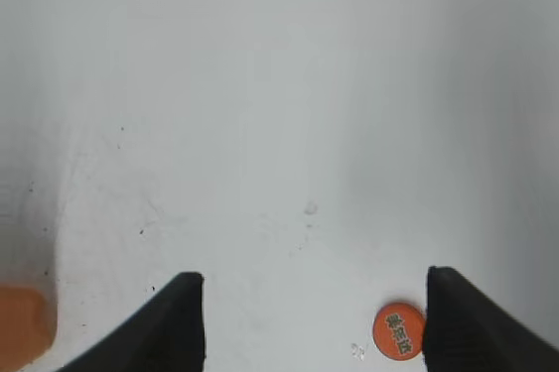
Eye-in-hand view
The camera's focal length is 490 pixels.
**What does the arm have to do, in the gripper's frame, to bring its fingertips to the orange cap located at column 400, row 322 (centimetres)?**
4.7 to the right, 9.1 down and 10.9 forward

